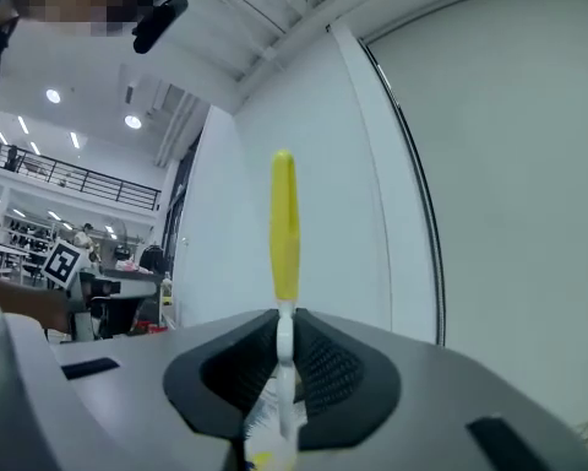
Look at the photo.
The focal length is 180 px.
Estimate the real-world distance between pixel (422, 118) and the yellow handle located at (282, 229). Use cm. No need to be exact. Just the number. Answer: 88
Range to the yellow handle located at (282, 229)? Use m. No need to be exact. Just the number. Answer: 0.10
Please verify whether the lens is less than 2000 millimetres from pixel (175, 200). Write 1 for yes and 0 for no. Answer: 0
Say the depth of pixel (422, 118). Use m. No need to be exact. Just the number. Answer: 0.59
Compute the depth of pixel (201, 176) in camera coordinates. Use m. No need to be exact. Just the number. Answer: 1.97
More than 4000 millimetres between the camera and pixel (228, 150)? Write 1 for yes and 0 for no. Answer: 0
